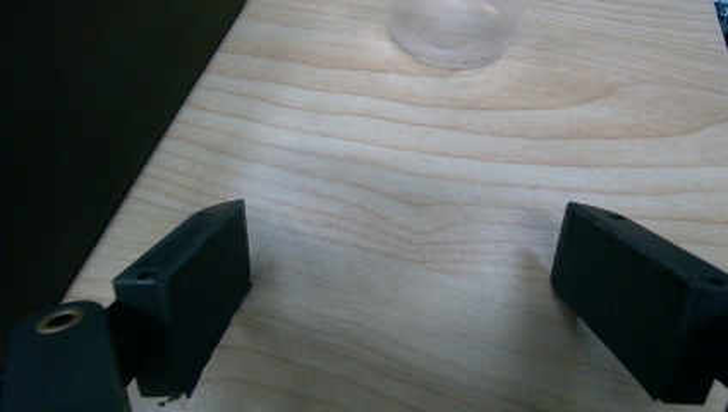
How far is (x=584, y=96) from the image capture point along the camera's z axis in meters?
0.13

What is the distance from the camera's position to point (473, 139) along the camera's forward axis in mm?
121

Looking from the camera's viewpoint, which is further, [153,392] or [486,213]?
[486,213]

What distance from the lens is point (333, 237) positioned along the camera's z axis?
10.6cm

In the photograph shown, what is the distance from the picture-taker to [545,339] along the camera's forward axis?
0.306 feet

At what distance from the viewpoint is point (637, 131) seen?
0.12 m

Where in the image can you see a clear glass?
(450, 28)

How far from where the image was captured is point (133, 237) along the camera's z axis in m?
0.11

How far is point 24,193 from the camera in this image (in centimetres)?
8.2

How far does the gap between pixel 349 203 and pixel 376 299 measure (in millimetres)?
30

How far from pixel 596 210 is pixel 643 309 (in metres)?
0.02

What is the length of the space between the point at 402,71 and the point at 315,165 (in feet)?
0.17

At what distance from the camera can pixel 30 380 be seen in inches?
1.73

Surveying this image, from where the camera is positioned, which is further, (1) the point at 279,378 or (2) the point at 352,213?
(2) the point at 352,213

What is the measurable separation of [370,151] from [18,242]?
0.298 ft

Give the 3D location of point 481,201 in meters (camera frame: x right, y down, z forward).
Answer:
(0.035, -0.001, 0.111)

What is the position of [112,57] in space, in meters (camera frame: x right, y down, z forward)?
(-0.066, -0.039, 0.097)
